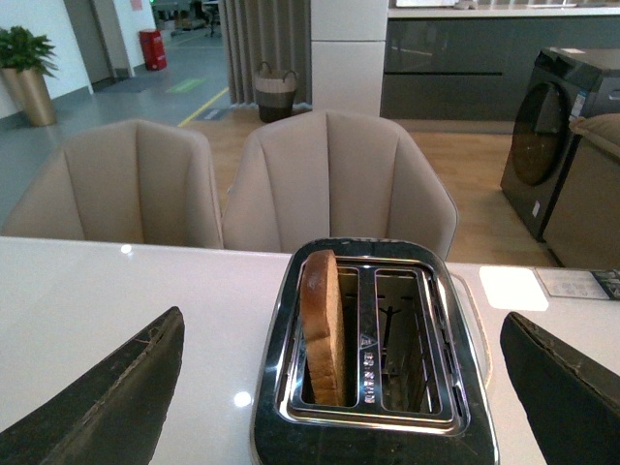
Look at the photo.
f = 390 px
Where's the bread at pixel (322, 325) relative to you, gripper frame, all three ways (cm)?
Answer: 0.0 to the left, 10.7 down and 11.4 forward
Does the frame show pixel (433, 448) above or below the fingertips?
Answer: below
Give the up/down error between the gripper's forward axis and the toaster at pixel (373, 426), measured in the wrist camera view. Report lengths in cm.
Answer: 14.3 down
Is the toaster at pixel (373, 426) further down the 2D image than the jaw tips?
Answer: yes
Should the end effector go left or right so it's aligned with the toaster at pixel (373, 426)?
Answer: right
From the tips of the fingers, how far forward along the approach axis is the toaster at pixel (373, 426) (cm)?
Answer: 6.6
